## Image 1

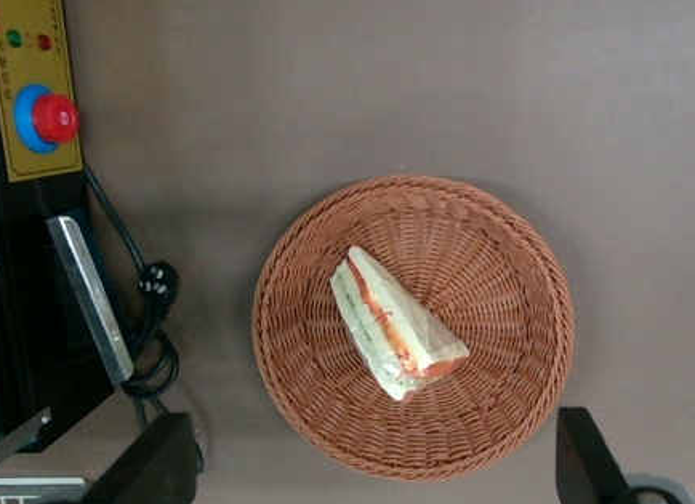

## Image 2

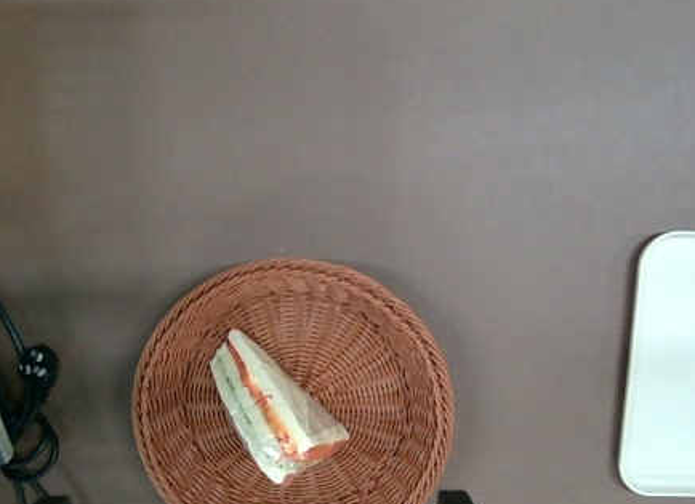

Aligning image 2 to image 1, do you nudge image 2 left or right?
right
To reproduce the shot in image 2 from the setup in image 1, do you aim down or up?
up
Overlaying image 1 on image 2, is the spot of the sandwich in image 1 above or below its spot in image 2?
above
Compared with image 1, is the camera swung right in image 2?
yes
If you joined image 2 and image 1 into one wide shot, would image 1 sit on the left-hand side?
yes
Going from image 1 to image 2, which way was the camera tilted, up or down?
up
